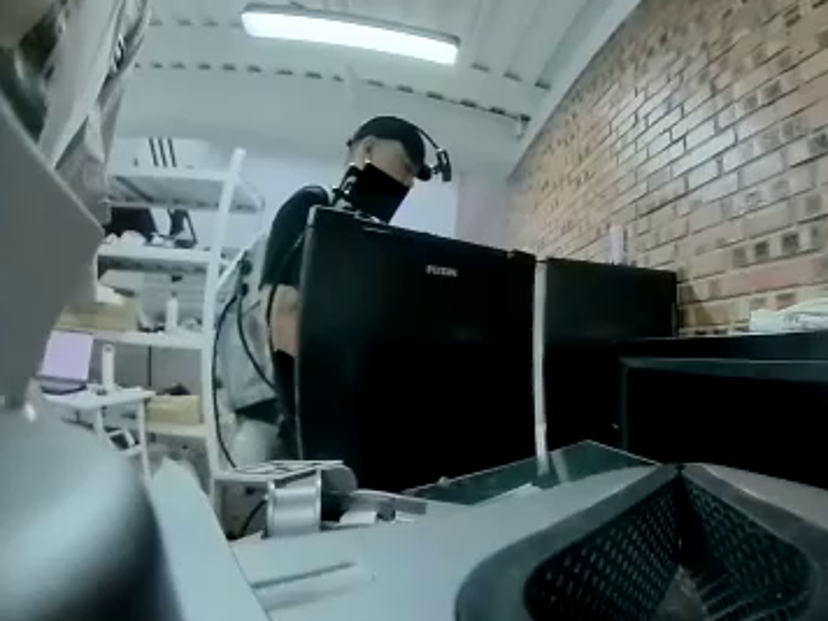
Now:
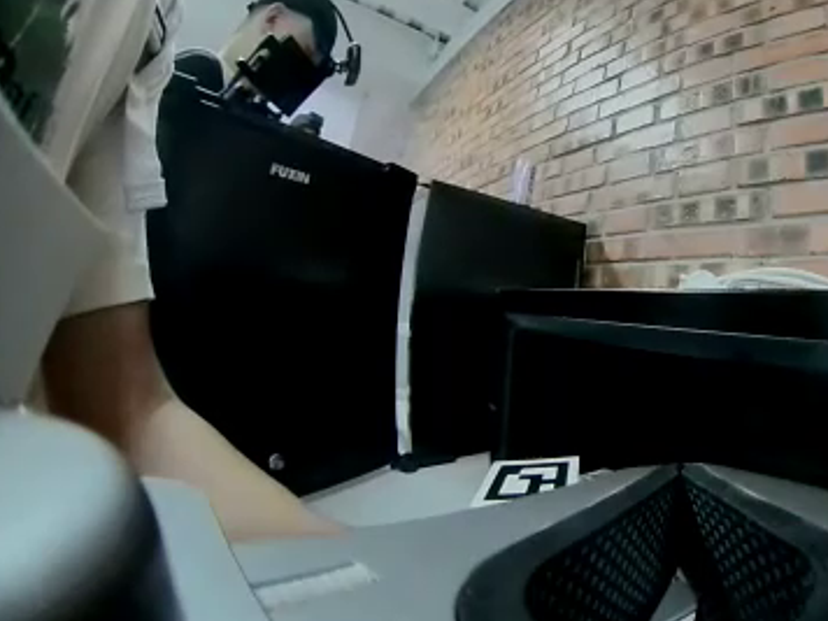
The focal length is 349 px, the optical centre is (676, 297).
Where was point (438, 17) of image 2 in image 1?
[516, 100]
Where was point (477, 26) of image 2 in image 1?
[553, 104]
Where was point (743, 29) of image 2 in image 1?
[779, 76]
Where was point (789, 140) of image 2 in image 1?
out of view
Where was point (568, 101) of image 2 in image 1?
[645, 165]
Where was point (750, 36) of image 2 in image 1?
[786, 82]
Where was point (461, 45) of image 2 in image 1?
[542, 122]
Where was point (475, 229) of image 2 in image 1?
[586, 290]
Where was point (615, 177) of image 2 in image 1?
[694, 228]
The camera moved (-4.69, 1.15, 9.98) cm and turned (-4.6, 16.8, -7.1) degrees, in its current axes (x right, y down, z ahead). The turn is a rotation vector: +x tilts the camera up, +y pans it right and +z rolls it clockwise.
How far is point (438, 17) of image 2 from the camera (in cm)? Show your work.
In image 1: (516, 100)
Lens distortion: too large to triangulate
Estimated depth ≈ 174.2 cm
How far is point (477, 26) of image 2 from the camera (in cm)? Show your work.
In image 1: (553, 104)
Lens distortion: too large to triangulate
Estimated depth ≈ 150.4 cm
